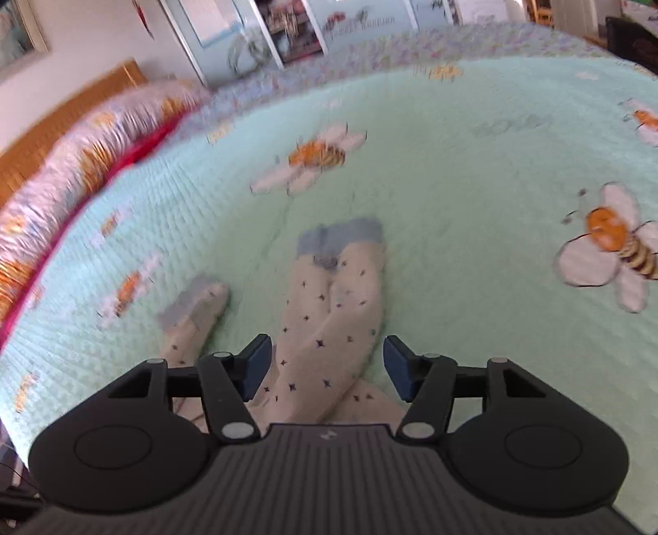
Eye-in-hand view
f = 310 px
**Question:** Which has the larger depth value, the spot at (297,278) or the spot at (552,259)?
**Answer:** spot at (297,278)

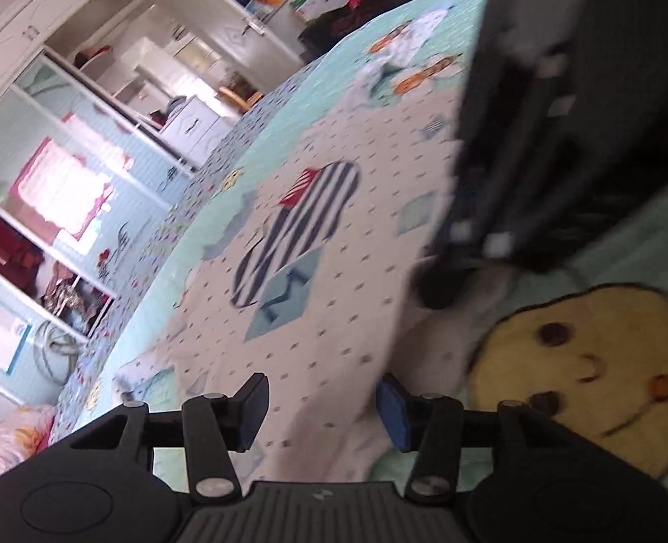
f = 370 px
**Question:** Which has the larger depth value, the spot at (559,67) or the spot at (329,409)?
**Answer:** spot at (329,409)

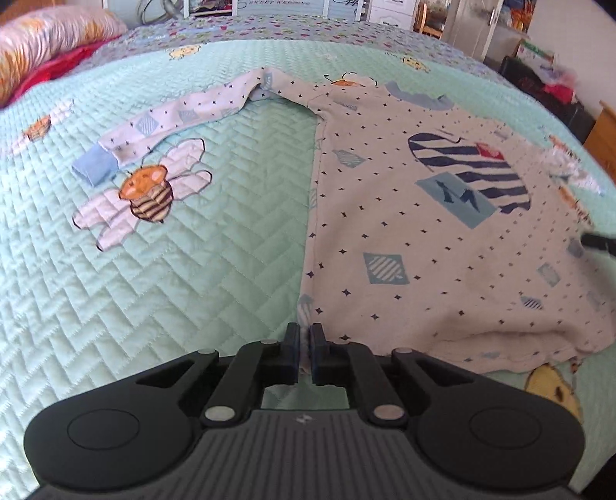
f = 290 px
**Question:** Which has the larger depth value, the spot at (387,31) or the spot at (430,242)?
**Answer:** spot at (387,31)

